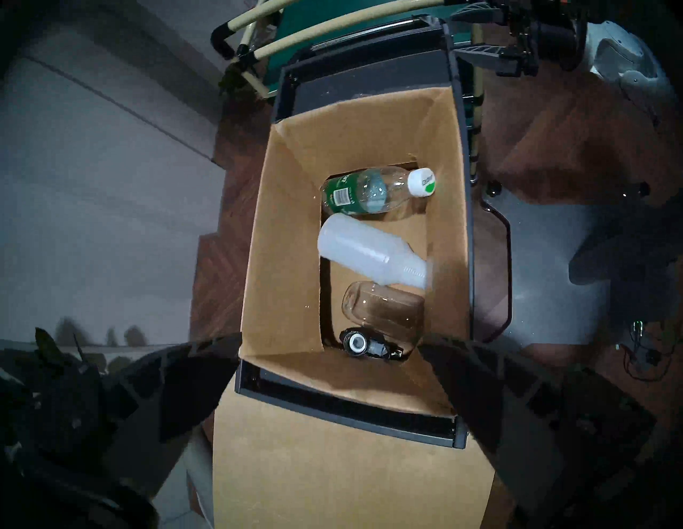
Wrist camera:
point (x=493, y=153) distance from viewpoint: 1.126 m
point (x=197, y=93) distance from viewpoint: 2.080 m
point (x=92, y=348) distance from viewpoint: 1.257 m
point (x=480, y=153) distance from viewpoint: 1.153 m
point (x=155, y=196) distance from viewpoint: 1.522 m
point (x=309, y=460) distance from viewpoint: 0.486 m
